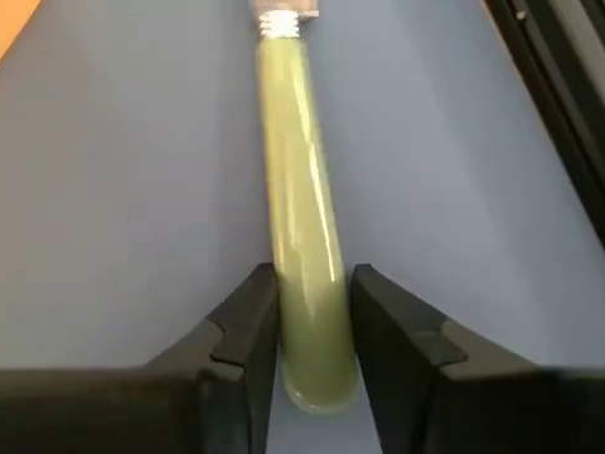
In this picture, how far from the camera is the spot at pixel (255, 222)? Reply in plain English.
It's about 0.106 metres away.

Report the depth value at the spot at pixel (345, 342). Reply in plain English.
Roughly 0.096 metres.

Depth of the spot at pixel (391, 78) from the viewer? Reply in plain English.
I'd say 0.116 metres.

How far away does the spot at pixel (281, 255) sit from the point where this was shot? Reply in plain English.
Roughly 0.097 metres.

